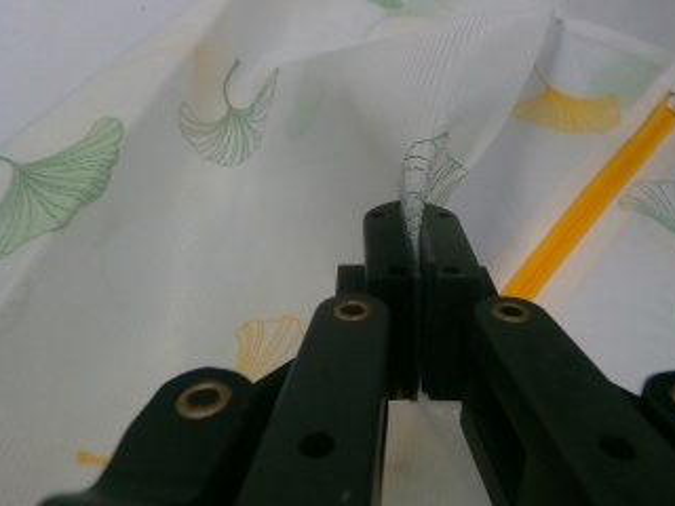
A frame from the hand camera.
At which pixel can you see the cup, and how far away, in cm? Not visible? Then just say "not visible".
not visible
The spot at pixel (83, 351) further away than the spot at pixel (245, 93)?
No.
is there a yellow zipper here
Yes.
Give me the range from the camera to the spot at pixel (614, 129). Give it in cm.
About 18.9 centimetres from the camera.
